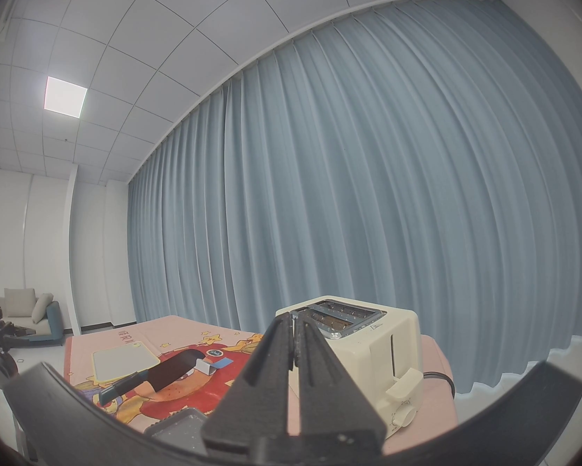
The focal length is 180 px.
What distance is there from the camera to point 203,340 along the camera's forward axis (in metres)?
0.553

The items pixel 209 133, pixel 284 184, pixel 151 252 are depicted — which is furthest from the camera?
pixel 151 252

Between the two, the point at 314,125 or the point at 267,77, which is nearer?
the point at 314,125

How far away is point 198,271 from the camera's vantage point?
5.036ft

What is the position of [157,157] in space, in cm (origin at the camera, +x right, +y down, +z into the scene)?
(-202.7, -110.9, 224.0)

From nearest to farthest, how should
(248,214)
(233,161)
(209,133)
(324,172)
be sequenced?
(324,172)
(248,214)
(233,161)
(209,133)

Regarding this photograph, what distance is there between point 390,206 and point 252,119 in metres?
1.226

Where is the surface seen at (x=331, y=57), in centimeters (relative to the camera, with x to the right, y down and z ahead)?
(29.7, -129.8, 98.2)

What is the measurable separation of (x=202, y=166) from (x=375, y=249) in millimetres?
1615

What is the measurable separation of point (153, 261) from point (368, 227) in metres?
2.590

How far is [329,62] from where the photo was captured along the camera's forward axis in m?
0.968

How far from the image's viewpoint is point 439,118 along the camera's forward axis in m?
0.692

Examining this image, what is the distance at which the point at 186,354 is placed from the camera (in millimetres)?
352

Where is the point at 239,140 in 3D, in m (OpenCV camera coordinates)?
(-0.435, -0.768, 1.380)

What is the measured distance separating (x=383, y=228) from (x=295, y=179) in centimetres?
58.4

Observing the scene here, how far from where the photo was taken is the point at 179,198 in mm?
1754

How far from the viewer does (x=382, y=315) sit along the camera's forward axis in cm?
21.5

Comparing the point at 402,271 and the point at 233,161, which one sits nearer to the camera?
the point at 402,271

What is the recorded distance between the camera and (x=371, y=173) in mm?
868

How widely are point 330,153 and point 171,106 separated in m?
2.137

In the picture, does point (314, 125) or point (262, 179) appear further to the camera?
point (262, 179)

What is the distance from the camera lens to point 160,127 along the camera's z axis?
1957 mm

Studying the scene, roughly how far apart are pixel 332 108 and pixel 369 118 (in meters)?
0.260
